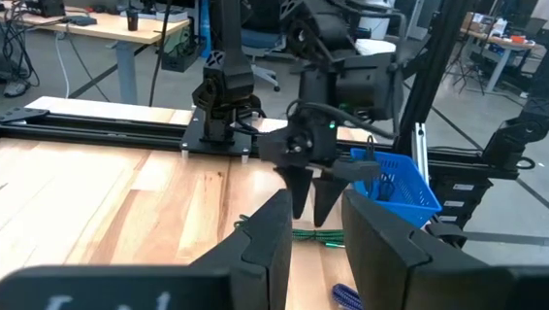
The picture puts the spot at <259, 115> at a depth of 75 cm.
The difference in camera distance, the spot at <49, 85> minus the spot at <507, 223>, is 69 cm.
From the spot at <507, 223> to the spot at <424, 180> it is 186 cm.
The camera sees the spot at <39, 138> at a depth of 56 cm.
The range from the camera to the spot at <217, 189> is 51 cm.
